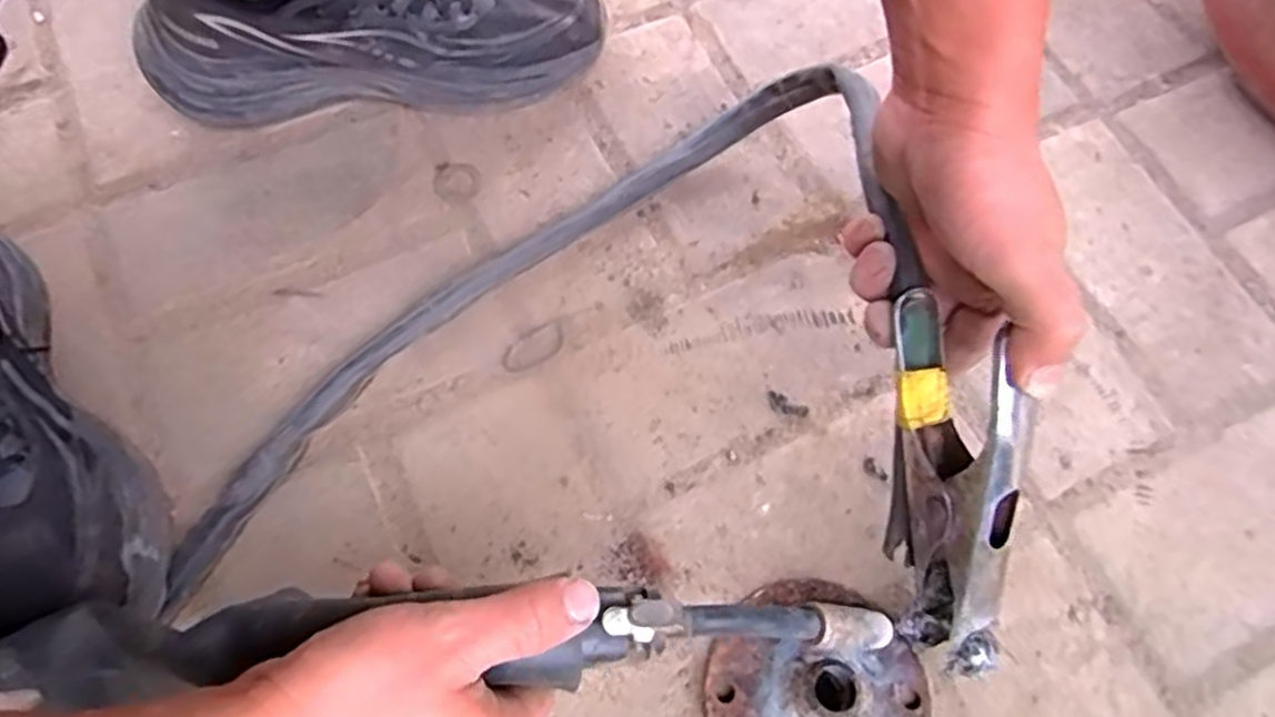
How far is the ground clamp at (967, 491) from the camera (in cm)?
34.2
